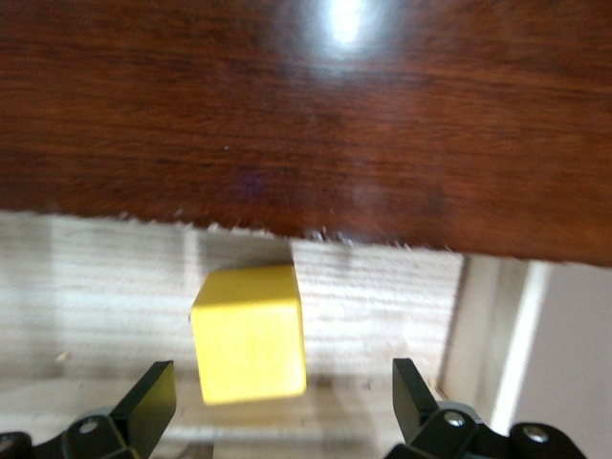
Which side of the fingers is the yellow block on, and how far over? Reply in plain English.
0.016 m to the left.
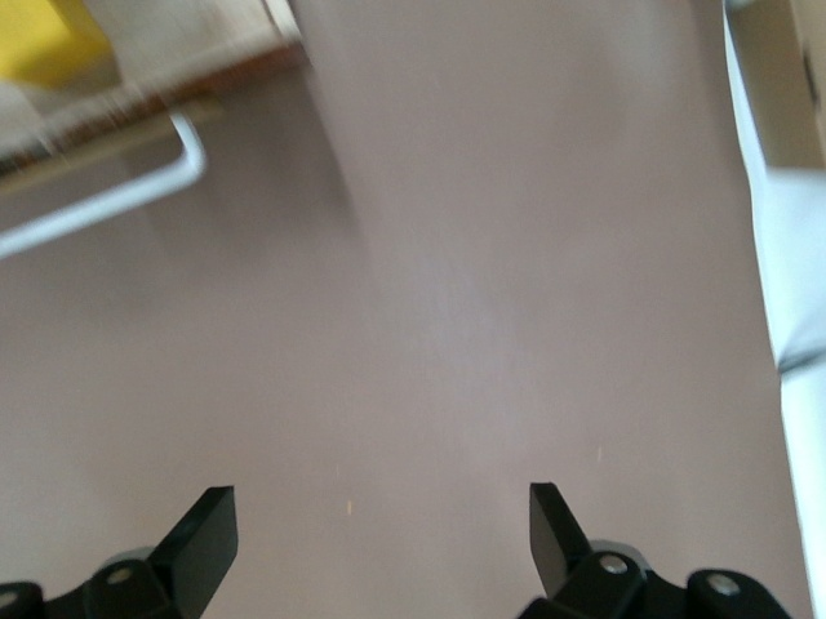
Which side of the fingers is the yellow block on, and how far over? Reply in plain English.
0.173 m to the left.
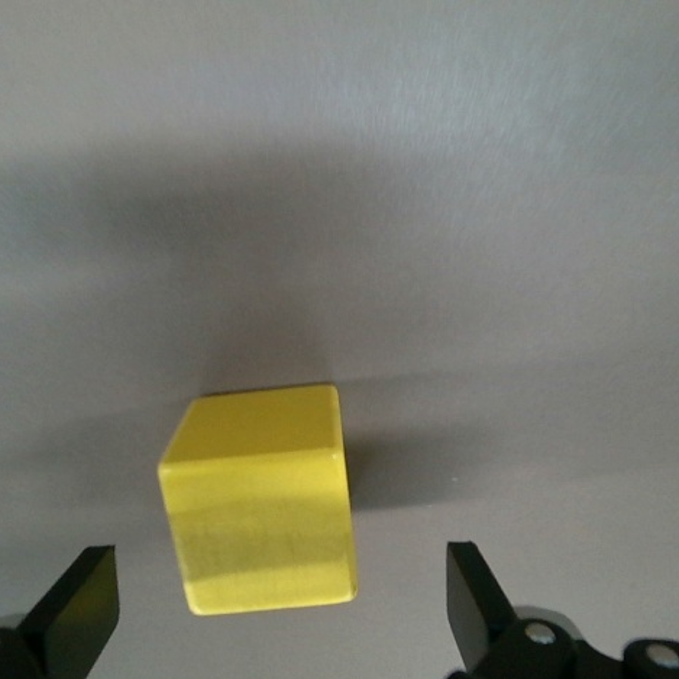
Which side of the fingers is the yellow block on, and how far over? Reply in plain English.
0.007 m to the left.
